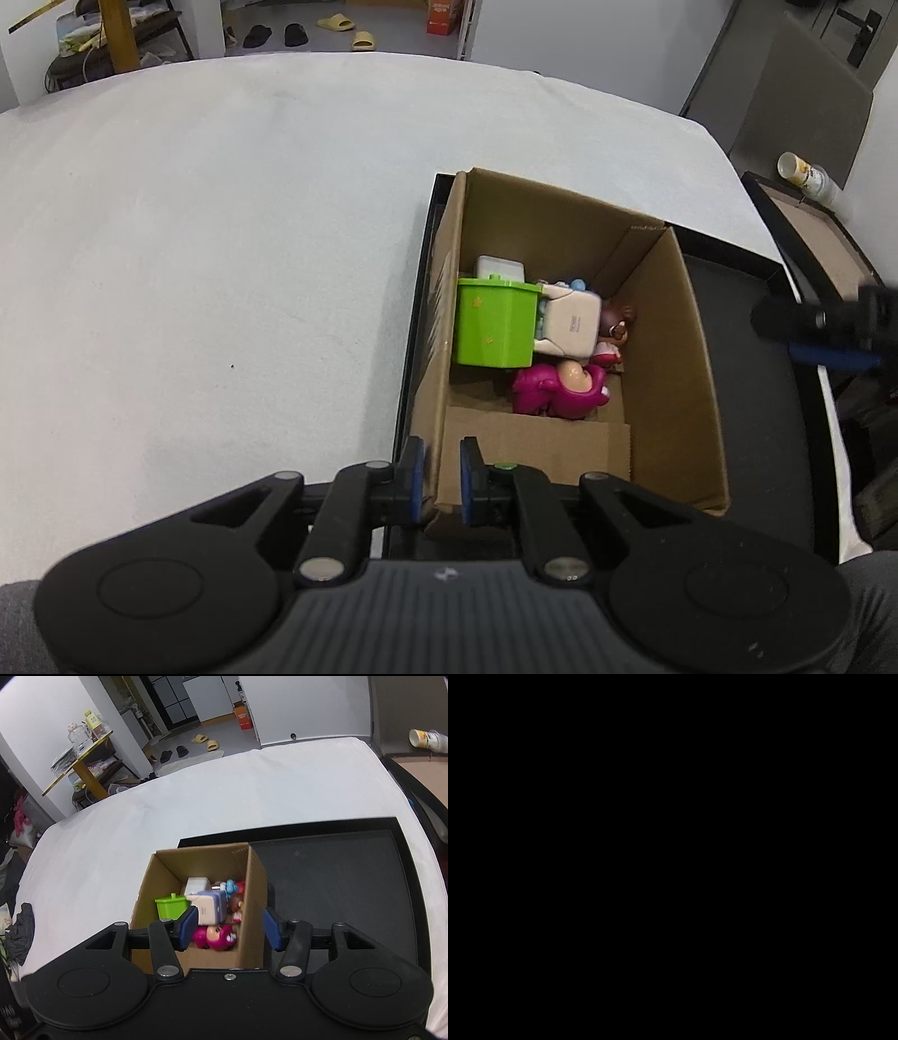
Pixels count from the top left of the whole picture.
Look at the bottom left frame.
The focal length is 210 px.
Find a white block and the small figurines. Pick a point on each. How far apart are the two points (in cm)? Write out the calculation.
White block: pixel (196, 885), depth ≈ 32.8 cm
Small figurines: pixel (234, 892), depth ≈ 29.9 cm
Gap across the image ≈ 5.9 cm
Depth gap = 32.8 - 29.9 = 2.9 cm
Straight-line distance = sqrt(gap across the image^2 + depth gap^2) = sqrt(5.9^2 + 2.9^2) = 6.6 cm
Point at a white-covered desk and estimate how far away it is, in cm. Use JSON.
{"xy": [196, 801], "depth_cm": 52.3}
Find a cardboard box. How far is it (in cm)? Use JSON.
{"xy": [254, 889], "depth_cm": 23.5}
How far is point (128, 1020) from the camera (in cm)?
3.5
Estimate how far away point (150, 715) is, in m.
2.451
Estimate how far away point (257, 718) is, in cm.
122.4
